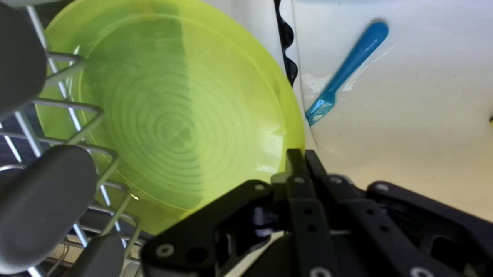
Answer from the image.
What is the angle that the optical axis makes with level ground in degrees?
55°
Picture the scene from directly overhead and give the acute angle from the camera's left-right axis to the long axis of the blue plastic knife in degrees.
64°
